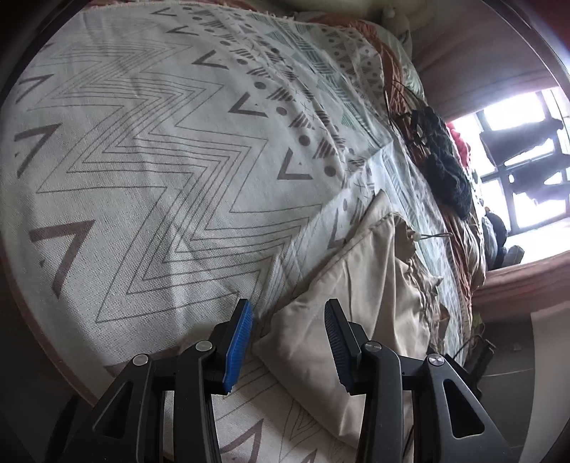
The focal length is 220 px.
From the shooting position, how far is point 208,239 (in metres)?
0.129

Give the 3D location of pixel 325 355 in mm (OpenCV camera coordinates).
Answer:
(28, 76, 140)

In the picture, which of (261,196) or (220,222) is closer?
(220,222)

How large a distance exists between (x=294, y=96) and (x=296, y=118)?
0.144ft

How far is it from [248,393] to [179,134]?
0.601 feet

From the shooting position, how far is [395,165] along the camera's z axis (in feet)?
1.508

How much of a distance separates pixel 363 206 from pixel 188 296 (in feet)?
0.760

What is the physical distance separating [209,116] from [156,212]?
3.89 inches

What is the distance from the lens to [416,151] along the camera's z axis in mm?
653

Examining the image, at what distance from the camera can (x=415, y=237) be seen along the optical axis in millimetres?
283

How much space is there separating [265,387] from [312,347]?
0.141ft

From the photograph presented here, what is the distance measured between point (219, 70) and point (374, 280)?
26.9cm

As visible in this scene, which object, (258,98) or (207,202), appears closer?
(207,202)

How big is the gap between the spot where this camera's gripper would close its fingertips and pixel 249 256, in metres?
0.040

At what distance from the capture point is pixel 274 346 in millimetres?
127

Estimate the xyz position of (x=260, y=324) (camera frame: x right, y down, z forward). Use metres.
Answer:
(-0.016, 0.049, 0.135)

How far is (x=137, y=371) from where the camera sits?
0.055m

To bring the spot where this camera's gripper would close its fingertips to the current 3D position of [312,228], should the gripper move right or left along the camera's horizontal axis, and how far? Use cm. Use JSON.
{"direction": "right", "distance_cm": 2.2}

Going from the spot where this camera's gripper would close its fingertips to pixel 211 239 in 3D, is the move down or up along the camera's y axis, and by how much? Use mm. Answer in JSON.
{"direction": "up", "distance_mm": 40}

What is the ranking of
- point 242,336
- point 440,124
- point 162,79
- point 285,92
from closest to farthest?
point 242,336 → point 162,79 → point 285,92 → point 440,124

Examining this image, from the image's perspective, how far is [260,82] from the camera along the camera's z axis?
206mm

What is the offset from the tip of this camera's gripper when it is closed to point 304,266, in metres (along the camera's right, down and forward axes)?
(0.015, -0.020, 0.040)

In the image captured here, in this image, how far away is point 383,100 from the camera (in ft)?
1.694

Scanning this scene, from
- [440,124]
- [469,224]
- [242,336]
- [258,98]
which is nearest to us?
[242,336]

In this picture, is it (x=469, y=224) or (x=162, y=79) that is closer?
(x=162, y=79)

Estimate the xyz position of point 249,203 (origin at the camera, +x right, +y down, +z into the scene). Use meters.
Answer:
(-0.027, -0.033, 0.159)

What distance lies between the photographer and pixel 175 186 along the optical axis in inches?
4.78
